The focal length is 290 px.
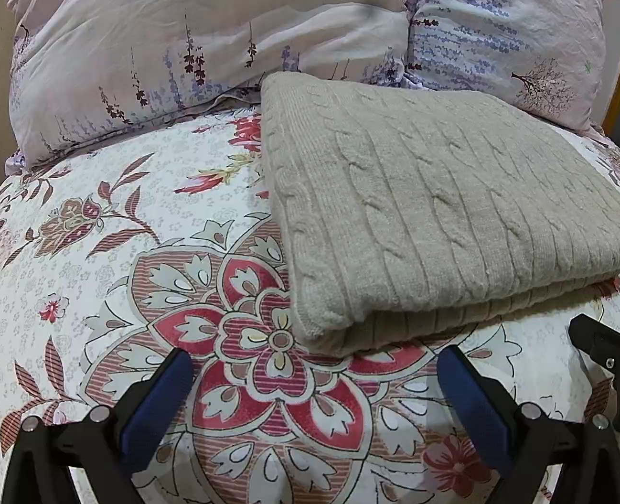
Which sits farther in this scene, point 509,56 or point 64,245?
point 509,56

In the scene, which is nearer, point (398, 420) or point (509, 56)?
point (398, 420)

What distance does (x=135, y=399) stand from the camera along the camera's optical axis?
70 millimetres

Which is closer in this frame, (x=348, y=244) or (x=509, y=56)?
(x=348, y=244)

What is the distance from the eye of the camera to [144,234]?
162mm

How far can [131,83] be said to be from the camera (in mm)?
216

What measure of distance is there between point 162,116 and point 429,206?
0.968 feet

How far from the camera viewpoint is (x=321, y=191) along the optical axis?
0.105 m

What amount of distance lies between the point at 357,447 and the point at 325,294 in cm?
5.8

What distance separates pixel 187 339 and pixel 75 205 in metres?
0.185

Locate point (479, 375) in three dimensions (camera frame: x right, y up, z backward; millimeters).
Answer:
(55, -40, -78)

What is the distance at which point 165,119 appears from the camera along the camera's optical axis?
27.2 cm

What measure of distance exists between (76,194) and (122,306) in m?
0.160

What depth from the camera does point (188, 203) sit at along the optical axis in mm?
177

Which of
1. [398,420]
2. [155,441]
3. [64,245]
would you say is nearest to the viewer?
[155,441]

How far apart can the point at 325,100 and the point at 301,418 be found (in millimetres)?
156

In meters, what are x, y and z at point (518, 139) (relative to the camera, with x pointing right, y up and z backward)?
(0.136, 0.077, -0.147)

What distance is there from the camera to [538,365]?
0.099 metres

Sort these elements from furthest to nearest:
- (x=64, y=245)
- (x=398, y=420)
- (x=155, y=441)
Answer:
(x=64, y=245) → (x=398, y=420) → (x=155, y=441)

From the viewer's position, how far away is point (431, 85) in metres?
0.307

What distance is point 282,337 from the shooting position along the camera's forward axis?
117mm

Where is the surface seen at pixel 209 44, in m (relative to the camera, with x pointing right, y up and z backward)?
(-0.094, 0.195, -0.212)

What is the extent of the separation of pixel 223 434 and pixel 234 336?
0.137 feet
